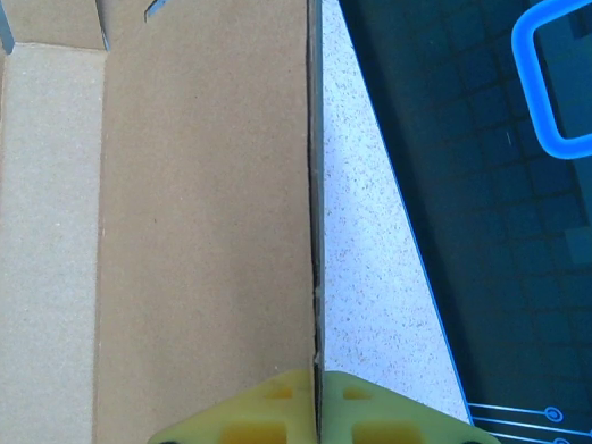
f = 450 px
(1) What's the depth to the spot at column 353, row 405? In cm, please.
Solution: Depth: 7 cm.
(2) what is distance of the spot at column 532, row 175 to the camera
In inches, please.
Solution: Roughly 16 in.
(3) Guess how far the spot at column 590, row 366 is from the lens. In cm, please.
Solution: Roughly 41 cm from the viewpoint.
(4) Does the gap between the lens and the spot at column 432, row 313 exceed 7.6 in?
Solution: Yep.
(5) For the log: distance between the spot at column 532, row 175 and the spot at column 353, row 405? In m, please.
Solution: About 0.39 m.
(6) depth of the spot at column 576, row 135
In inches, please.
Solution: About 14 in.
